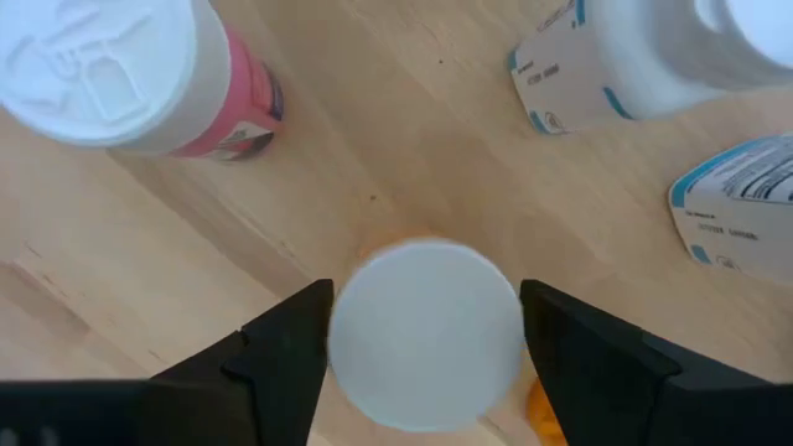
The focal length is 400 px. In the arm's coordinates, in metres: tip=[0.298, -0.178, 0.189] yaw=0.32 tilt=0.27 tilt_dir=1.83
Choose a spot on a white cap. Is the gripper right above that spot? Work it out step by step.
White cap: at (425, 325)
Spot straight below the gripper: (431, 293)
Gap right in the image ≈ -0.003 m
Gap up in the image ≈ -0.003 m
Image right, in the arm's axes = (cos(yaw), sin(yaw)) = (cos(0.32), sin(0.32)) = (0.949, 0.315)
Image up, in the arm's axes = (-sin(yaw), cos(yaw)) = (-0.315, 0.949)
Move = gap right × image right + gap up × image up = -0.003 × (0.949, 0.315) + (-0.003) × (-0.315, 0.949) = (-0.002, -0.004) m
New position = tip + move = (0.298, -0.178) + (-0.002, -0.004) = (0.296, -0.182) m
Distance to move = √((-0.002)² + (-0.004)²) = 0.004 m
Lined up (within 0.02 m)? 0.004 < 0.02, so yes
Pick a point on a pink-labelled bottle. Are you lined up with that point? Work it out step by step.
Pink-labelled bottle: at (118, 62)
Spot straight below the gripper: (431, 293)
Gap right in the image ≈ -0.059 m
Gap up in the image ≈ 0.049 m
Image right, in the arm's axes = (cos(yaw), sin(yaw)) = (cos(0.32), sin(0.32)) = (0.949, 0.315)
Image up, in the arm's axes = (-sin(yaw), cos(yaw)) = (-0.315, 0.949)
Move = gap right × image right + gap up × image up = -0.059 × (0.949, 0.315) + 0.049 × (-0.315, 0.949) = (-0.071, 0.028) m
New position = tip + move = (0.298, -0.178) + (-0.071, 0.028) = (0.227, -0.150) m
Distance to move = √((-0.071)² + 0.028²) = 0.076 m
Lined up (within 0.02 m)? 0.076 ≥ 0.02, so no
